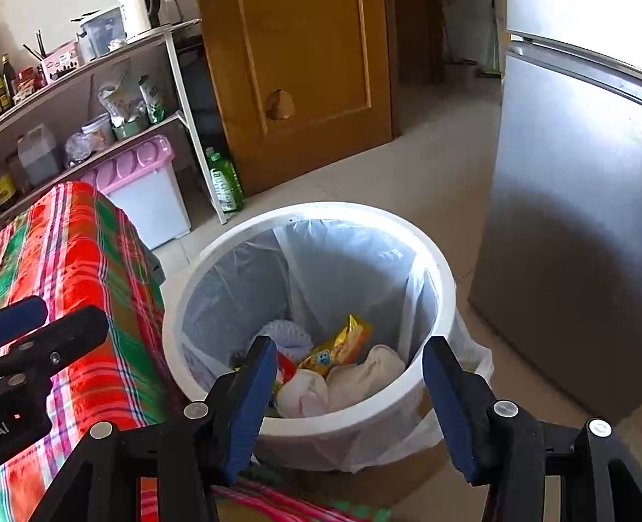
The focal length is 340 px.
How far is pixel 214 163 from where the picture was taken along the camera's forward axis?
114.3 cm

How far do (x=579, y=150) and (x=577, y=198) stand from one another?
0.074 metres

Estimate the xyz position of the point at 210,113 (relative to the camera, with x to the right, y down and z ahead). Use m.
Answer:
(-0.432, -0.560, 1.156)

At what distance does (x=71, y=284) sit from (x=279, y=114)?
1130 millimetres

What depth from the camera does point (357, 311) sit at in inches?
15.12

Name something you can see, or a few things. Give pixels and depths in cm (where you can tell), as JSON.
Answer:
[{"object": "kettle", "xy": [139, 3]}, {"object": "green bottle", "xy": [227, 183], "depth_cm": 118.1}, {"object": "pink-lidded box", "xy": [142, 189], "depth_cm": 100.1}, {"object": "wooden door", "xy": [295, 30], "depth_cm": 103.9}, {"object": "yellow snack wrapper", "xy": [345, 339], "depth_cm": 32.6}]

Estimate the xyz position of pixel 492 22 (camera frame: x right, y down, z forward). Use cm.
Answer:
(172.5, -249.5, 250.4)

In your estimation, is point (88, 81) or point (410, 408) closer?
point (410, 408)

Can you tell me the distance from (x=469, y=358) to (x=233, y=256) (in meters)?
0.253

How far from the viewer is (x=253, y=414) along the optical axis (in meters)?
0.089

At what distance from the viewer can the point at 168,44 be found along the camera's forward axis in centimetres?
77.5

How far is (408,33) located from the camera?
2.150 meters

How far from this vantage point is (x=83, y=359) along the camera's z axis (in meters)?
0.185

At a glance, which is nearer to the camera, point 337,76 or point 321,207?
point 321,207

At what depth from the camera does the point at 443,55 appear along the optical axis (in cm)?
234.0

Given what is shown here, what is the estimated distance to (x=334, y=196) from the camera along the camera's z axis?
49.72 inches

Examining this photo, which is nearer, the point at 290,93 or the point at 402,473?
the point at 402,473

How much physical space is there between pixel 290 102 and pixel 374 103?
0.415 metres
